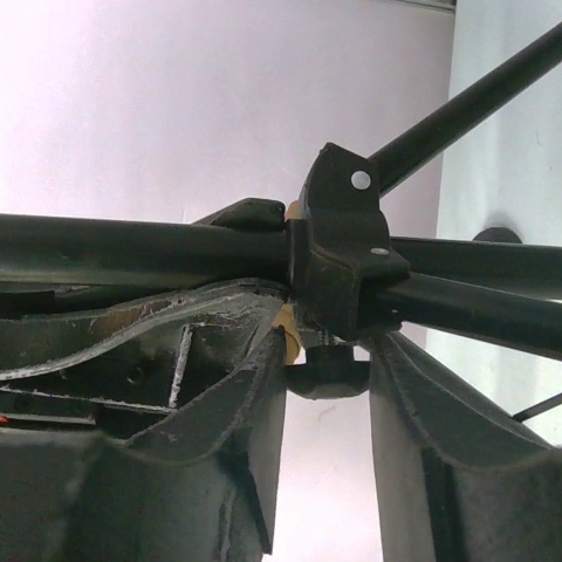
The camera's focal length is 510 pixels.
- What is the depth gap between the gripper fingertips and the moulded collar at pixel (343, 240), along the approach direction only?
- 14 mm
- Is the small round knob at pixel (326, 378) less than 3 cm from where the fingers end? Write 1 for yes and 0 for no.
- 1
